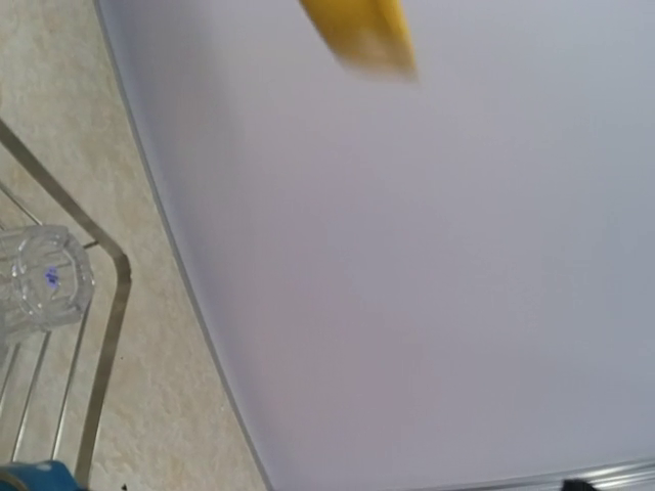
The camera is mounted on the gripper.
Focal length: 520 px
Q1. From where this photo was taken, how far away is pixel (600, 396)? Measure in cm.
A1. It's 68.2 centimetres away.

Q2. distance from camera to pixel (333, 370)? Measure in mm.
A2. The camera is 732 millimetres from pixel (333, 370).

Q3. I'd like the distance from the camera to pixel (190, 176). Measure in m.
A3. 0.657 metres.

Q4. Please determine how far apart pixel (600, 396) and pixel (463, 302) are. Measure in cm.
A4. It's about 26.1 centimetres.

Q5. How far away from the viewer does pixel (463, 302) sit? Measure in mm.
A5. Roughly 661 millimetres.

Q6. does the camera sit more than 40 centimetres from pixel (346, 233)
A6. Yes.

